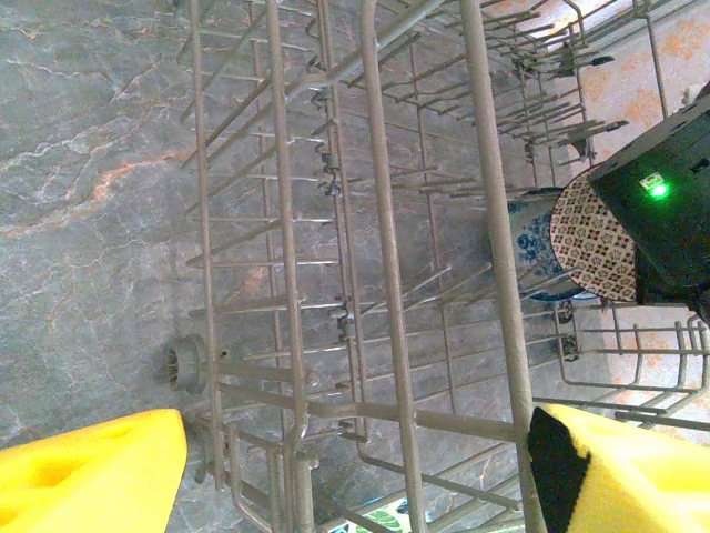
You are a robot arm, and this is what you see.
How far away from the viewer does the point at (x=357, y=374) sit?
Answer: About 36.3 centimetres.
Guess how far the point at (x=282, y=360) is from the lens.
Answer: It's 32.5 centimetres away.
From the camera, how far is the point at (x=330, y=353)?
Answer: 35.0 centimetres, roughly.
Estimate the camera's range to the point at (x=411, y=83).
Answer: I'd say 46.7 centimetres.
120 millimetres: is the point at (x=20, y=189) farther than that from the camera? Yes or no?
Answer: Yes.
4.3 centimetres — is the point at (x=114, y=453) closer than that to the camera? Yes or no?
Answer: No.
